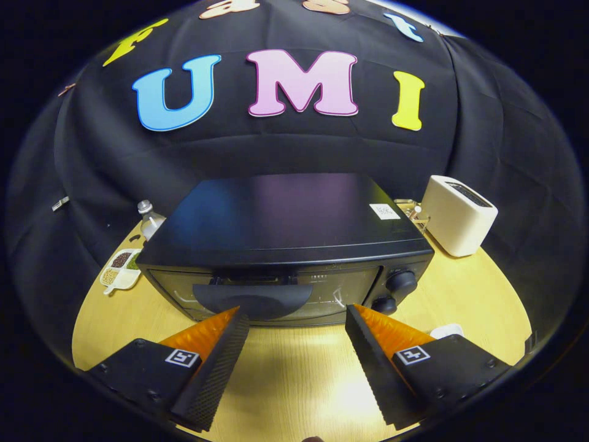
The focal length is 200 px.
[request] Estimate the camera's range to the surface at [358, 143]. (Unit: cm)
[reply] Looks like 70.1 cm.
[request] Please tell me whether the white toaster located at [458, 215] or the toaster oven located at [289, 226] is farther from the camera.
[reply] My answer is the white toaster.
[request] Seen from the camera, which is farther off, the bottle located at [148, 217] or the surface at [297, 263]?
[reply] That's the bottle located at [148, 217].
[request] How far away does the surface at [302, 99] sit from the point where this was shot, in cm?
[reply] I'd estimate 58.5 cm.
